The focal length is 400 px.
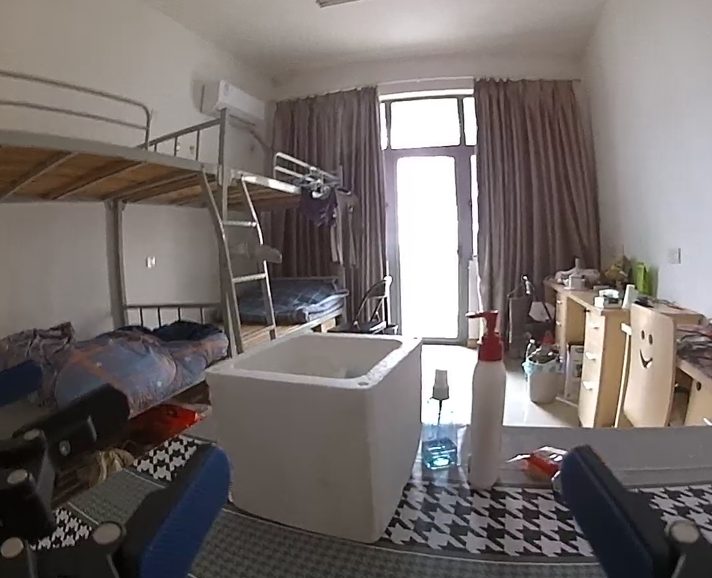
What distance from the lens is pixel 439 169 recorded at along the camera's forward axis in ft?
12.025

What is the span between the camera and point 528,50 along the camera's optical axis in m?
3.048

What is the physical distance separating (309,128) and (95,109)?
2.258 m

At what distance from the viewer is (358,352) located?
414mm

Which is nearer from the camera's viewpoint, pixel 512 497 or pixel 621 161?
pixel 512 497

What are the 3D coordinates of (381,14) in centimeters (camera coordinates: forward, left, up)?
(275.2, -15.0, 229.9)

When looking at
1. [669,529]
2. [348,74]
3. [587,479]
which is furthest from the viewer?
[348,74]

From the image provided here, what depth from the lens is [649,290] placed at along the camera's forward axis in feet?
6.266

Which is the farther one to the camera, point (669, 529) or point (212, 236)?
point (212, 236)

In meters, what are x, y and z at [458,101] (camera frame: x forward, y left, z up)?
(3.537, -0.957, 1.864)

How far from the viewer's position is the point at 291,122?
12.792 feet

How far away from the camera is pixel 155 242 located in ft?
8.643

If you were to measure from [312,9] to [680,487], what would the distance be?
3531 mm

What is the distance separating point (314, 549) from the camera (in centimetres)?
28.0

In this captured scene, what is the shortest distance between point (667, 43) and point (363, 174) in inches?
111.29

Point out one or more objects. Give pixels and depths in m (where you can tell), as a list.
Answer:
- red-and-white packet (539, 463): 0.355 m
- white foam box (322, 430): 0.279 m
- tall white pump bottle (486, 403): 0.367 m
- small clear spray bottle (441, 430)

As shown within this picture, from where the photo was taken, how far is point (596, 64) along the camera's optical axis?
8.358 feet

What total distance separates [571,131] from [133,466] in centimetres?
382.2
